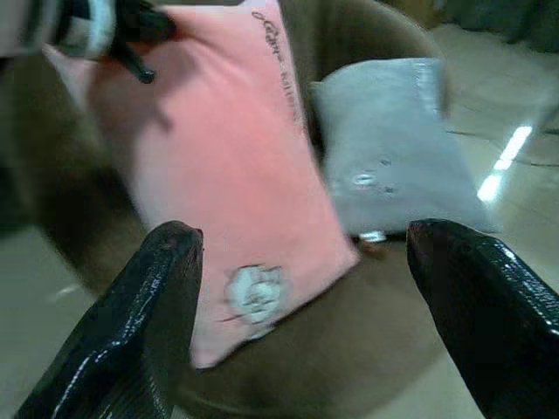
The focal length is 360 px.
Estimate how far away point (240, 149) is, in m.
0.40
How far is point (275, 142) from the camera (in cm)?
42.6
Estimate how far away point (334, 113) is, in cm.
66.9
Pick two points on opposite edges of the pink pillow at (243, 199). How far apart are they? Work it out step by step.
True span: about 35.6 cm
Edges: (170, 42), (294, 309)
Span in pixels = sqrt((294 - 170)^2 + (309 - 42)^2) = 294 px
